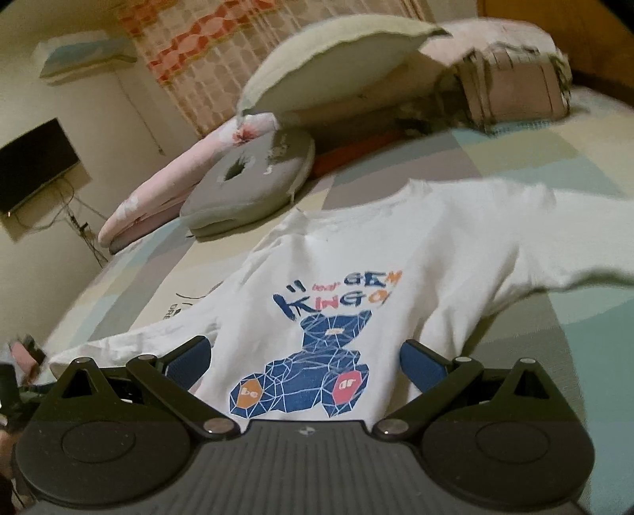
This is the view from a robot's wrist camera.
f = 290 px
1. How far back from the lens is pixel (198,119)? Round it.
231 centimeters.
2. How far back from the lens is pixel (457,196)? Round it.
30 centimeters.
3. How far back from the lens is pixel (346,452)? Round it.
5 centimeters.
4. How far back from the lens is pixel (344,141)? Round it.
64 centimeters.
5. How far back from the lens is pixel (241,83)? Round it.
204 centimeters.
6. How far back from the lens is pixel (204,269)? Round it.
49 centimeters.
